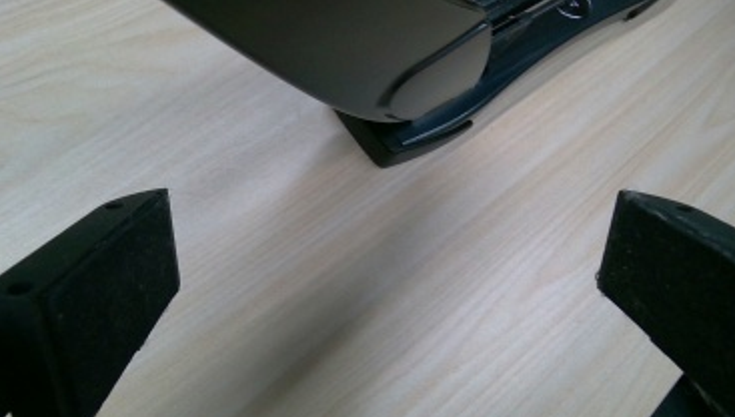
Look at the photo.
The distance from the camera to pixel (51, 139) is 165 mm.
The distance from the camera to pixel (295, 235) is 172 mm.
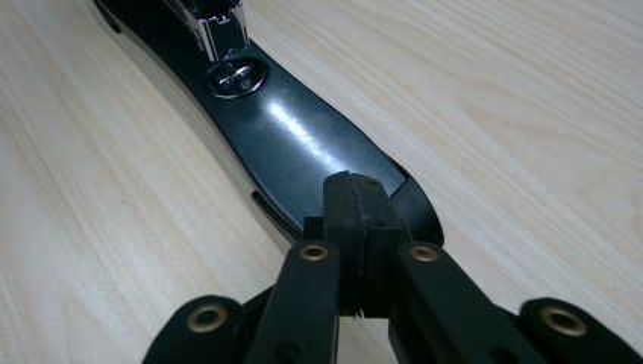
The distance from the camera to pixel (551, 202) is 135 mm.
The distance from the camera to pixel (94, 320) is 111 mm.
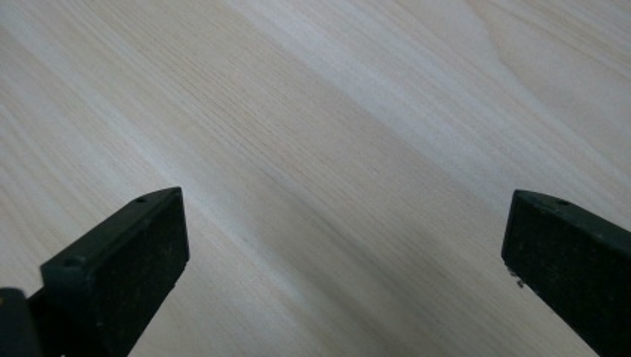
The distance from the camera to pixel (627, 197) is 123 mm.
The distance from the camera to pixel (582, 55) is 133 mm.
